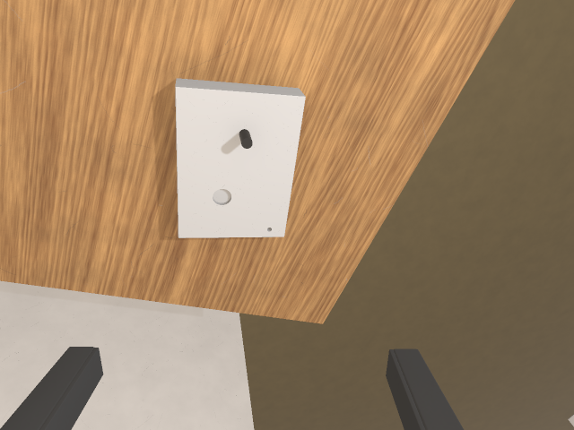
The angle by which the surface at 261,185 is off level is 0 deg.
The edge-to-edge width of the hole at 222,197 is 1.8 cm.
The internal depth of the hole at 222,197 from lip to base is 0.4 cm.
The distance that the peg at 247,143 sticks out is 2.1 cm.
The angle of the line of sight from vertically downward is 35 deg.
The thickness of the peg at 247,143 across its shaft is 1.0 cm.
